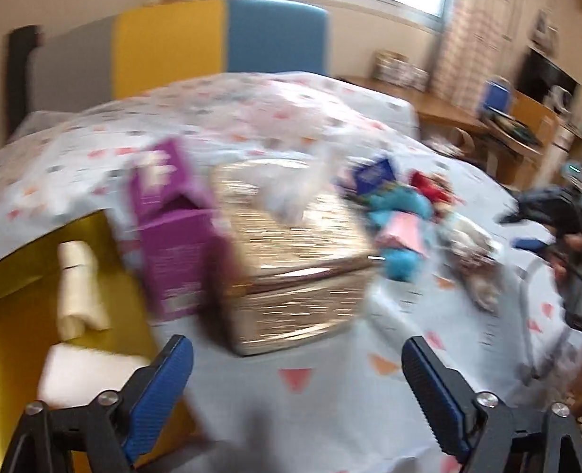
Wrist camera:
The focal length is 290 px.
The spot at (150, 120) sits 64.1 centimeters from the camera.
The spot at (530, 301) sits 31.1 centimeters from the camera.
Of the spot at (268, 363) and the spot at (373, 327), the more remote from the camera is the spot at (373, 327).
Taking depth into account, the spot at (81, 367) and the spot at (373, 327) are 27.4 centimeters apart.
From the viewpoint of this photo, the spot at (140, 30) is 67.8 centimeters away.
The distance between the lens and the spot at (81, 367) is 17.6 centimeters.
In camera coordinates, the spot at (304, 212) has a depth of 22.9 centimeters.
